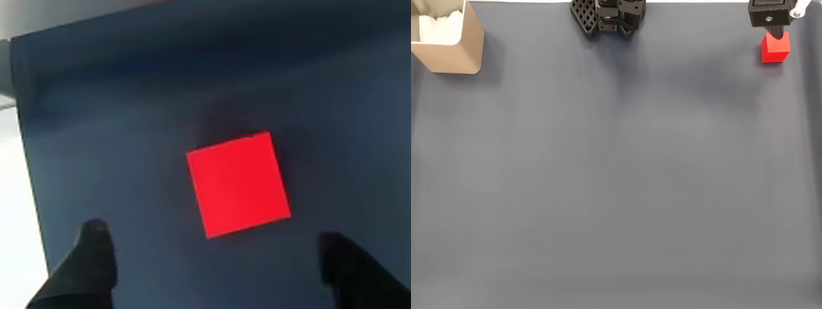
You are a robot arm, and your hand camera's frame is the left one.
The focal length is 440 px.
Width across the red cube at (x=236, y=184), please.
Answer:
3.1 centimeters.
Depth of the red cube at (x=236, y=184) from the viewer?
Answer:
15.1 centimeters.
